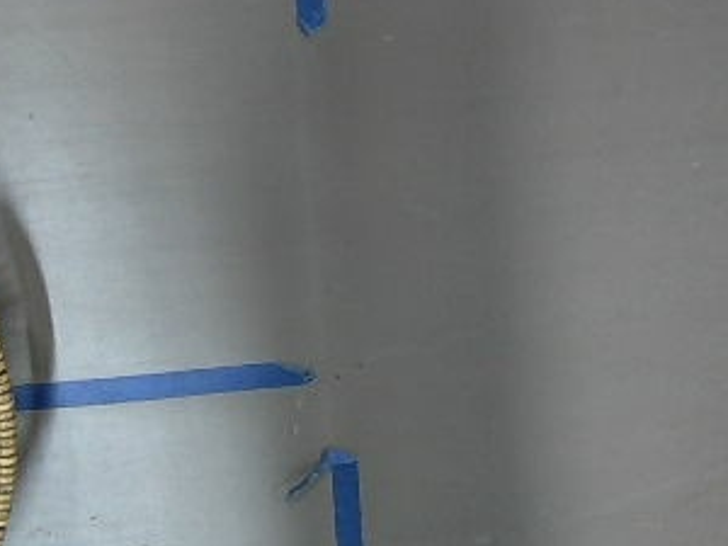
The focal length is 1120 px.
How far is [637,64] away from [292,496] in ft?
0.64

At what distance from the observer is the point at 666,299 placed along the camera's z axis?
41.6 centimetres

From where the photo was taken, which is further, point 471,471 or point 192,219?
point 471,471

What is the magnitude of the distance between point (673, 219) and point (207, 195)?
16.3 cm

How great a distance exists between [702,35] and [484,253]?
10.2 cm

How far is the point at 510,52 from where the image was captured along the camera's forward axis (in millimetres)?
388

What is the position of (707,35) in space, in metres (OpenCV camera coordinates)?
(0.114, -0.080, 0.396)

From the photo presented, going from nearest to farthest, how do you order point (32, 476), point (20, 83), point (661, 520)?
point (20, 83) < point (32, 476) < point (661, 520)

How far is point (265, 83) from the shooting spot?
38.0 cm

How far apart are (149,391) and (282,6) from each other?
0.469 feet

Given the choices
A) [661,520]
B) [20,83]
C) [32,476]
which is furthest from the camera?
[661,520]

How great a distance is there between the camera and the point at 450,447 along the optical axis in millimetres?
419

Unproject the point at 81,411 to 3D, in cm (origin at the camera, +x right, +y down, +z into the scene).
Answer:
(-10.2, 5.0, 39.8)

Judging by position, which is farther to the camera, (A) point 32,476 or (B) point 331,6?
(A) point 32,476

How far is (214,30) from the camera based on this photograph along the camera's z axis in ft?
1.23

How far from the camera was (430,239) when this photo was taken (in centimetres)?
39.9

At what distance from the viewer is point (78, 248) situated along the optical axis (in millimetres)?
384

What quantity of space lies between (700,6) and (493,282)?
11.4 centimetres

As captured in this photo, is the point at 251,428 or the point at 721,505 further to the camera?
the point at 721,505

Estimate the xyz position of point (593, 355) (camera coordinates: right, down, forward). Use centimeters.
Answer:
(8.1, 3.0, 41.7)

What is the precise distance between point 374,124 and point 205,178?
61mm

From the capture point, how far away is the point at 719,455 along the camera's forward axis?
1.419 feet

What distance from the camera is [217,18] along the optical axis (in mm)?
373
